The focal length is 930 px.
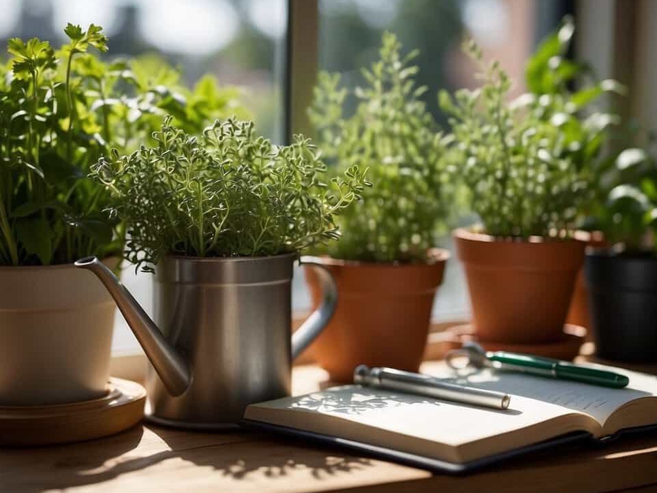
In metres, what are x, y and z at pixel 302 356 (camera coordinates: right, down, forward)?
(-0.04, 0.15, 1.28)

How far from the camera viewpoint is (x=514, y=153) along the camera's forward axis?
120cm

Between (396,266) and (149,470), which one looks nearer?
(149,470)

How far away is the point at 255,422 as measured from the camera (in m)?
0.89

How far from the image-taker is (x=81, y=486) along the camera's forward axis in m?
0.75

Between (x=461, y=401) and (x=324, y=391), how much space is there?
0.14 m

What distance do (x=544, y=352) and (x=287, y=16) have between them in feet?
1.91

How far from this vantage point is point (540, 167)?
3.98 feet

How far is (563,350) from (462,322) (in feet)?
0.94

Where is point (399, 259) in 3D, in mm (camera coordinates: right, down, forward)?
(90, 16, 1173)

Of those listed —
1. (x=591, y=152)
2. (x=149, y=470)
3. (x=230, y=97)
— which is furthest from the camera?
(x=591, y=152)

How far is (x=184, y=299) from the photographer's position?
905 mm

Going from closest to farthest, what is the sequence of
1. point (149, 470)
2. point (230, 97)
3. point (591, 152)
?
point (149, 470) → point (230, 97) → point (591, 152)

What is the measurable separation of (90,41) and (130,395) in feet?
1.15

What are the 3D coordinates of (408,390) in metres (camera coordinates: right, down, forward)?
(0.08, 0.15, 0.96)

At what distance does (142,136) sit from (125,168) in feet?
0.76

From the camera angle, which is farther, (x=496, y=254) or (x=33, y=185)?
(x=496, y=254)

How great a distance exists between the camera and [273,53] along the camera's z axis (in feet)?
4.37

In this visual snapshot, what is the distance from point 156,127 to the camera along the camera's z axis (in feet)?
3.33

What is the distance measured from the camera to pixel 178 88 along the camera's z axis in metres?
1.10

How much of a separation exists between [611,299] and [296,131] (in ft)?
1.61

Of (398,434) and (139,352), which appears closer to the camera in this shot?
(398,434)

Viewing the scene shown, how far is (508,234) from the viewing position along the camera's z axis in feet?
4.09
